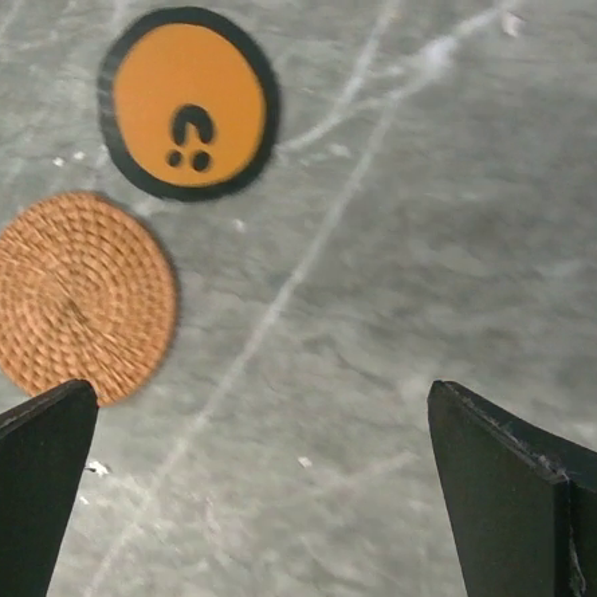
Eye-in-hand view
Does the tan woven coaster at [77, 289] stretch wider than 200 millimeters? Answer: no
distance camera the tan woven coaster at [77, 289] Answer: approximately 268 millimeters
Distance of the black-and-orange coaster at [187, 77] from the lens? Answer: approximately 260 millimeters
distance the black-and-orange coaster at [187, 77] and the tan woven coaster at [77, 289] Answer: approximately 108 millimeters
